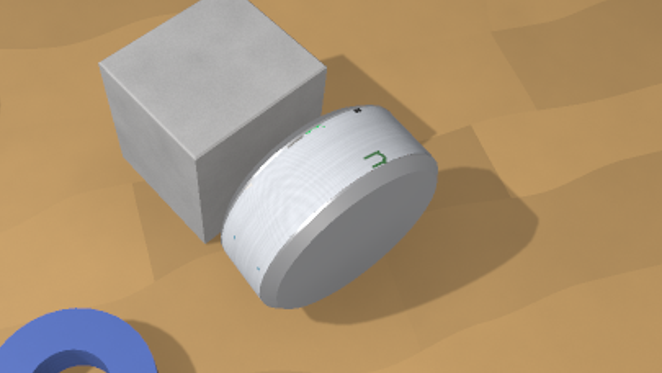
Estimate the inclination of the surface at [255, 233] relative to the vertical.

31 deg

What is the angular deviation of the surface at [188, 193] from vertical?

0 deg

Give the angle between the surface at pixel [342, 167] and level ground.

6 deg

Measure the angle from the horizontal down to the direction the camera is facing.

59 deg

